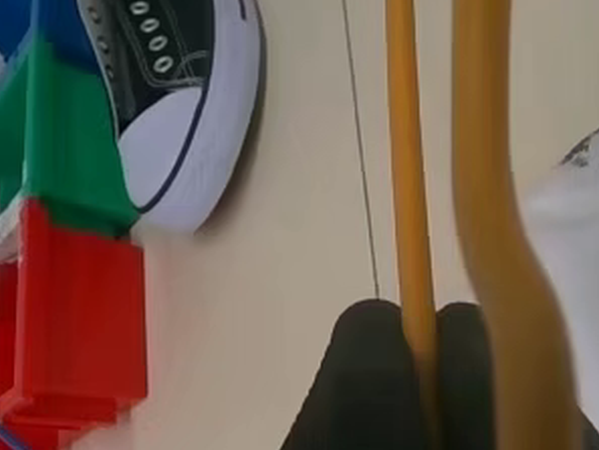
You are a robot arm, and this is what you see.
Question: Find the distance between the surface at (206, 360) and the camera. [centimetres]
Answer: About 40.6 cm.

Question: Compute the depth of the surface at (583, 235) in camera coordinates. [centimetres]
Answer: Its depth is about 21.2 cm.

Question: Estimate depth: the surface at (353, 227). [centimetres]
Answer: The depth is 32.8 cm.

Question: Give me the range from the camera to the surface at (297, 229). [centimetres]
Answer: I'd estimate 36.1 cm.

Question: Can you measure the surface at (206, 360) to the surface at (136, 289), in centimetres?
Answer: Roughly 8.9 cm in a straight line.

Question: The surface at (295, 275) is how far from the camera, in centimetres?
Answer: Depth: 35.5 cm.

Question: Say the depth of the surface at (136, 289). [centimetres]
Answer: Roughly 47.3 cm from the viewpoint.

